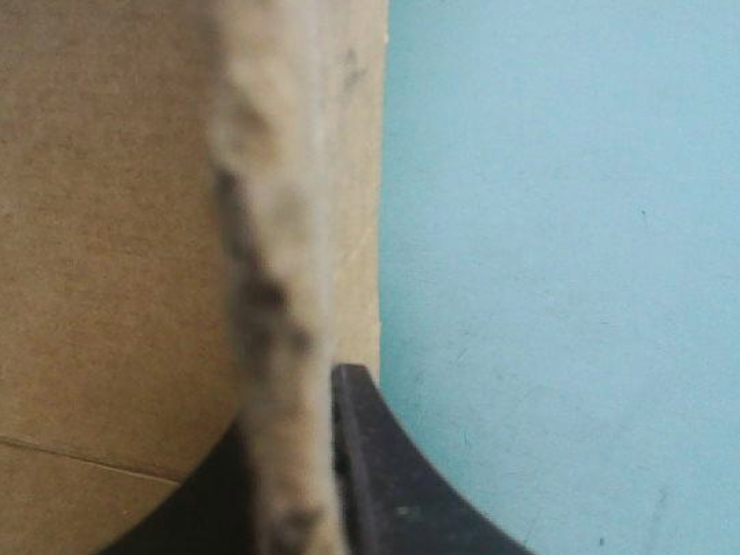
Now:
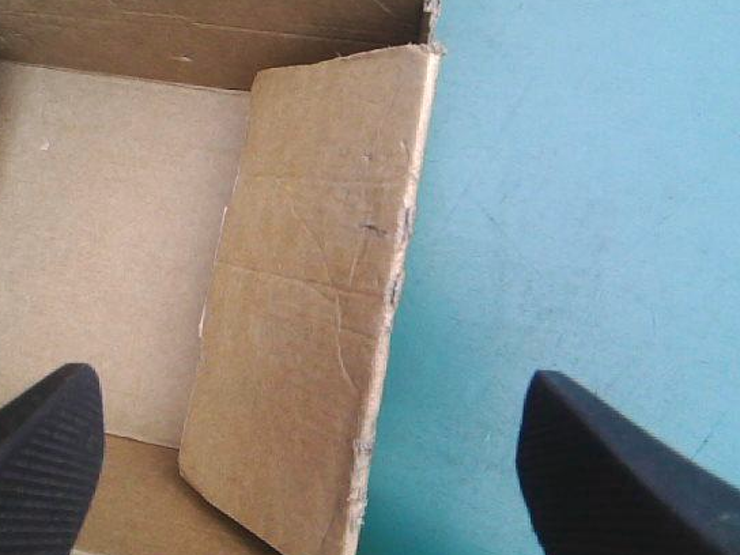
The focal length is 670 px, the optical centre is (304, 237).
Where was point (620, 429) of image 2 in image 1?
on the gripper
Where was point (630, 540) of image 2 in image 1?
on the gripper
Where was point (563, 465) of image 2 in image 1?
on the gripper
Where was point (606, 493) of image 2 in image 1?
on the gripper
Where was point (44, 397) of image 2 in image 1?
on the gripper
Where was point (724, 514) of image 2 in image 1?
on the gripper
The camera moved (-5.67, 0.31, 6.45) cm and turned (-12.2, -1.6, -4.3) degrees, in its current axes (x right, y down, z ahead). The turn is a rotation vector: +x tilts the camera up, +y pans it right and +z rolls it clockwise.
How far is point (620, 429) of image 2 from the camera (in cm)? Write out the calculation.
Match in image 1: it moves with the camera, so can't triangulate
Estimated depth ~ 9.7 cm
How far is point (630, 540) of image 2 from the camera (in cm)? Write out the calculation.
Match in image 1: it moves with the camera, so can't triangulate
Estimated depth ~ 8.6 cm
